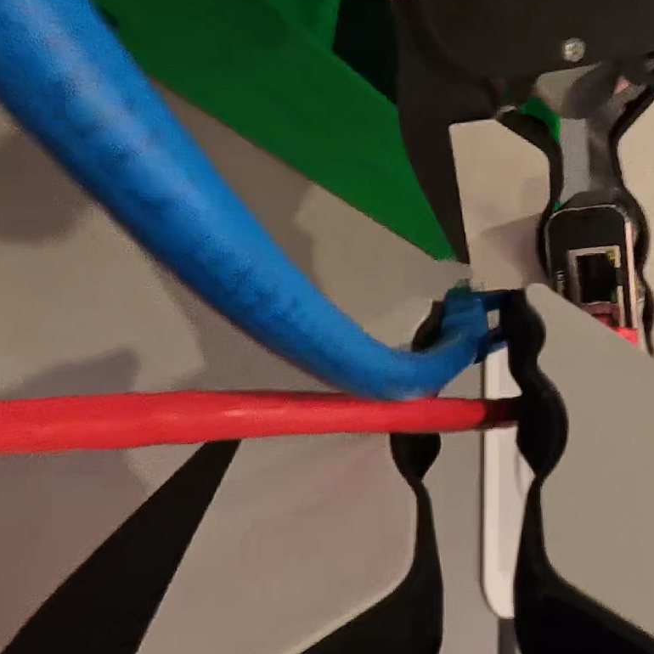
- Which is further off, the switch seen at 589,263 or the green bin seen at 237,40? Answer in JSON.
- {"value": "green bin"}
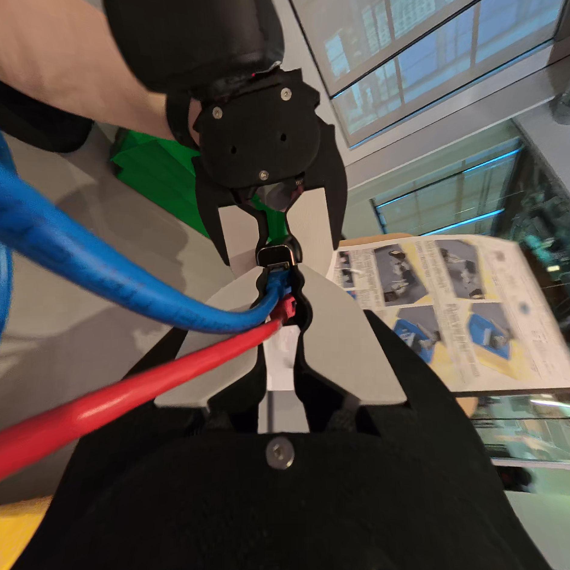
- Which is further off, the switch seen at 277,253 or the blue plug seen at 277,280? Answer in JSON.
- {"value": "switch"}
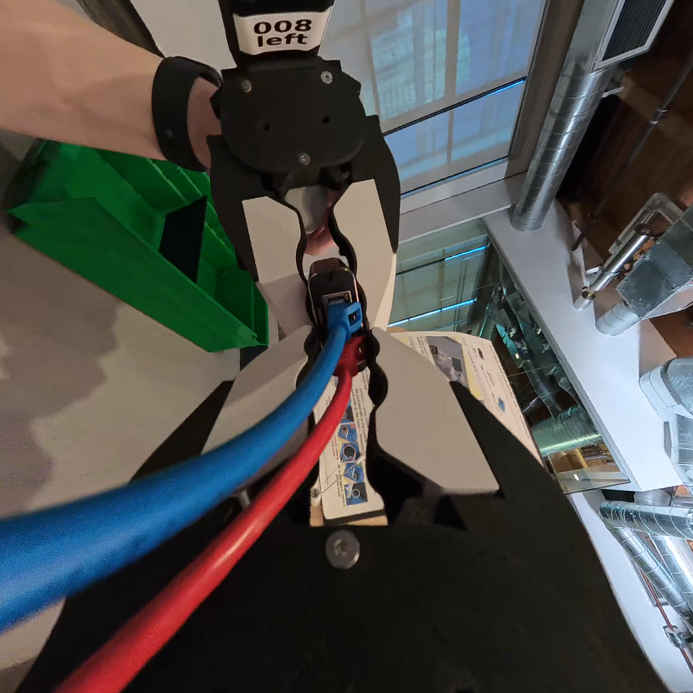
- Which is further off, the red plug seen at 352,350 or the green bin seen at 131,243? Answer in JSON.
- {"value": "green bin"}
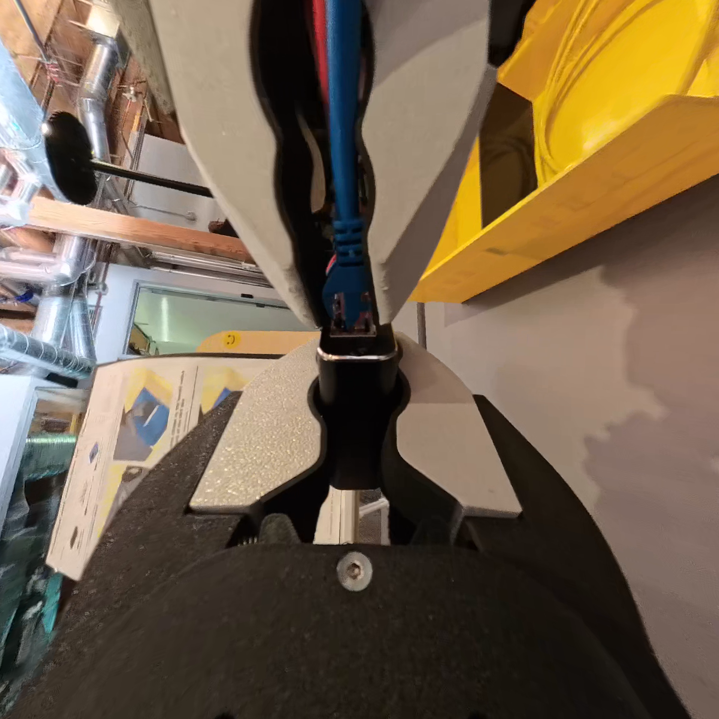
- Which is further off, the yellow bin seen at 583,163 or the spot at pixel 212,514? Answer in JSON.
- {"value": "yellow bin seen at 583,163"}
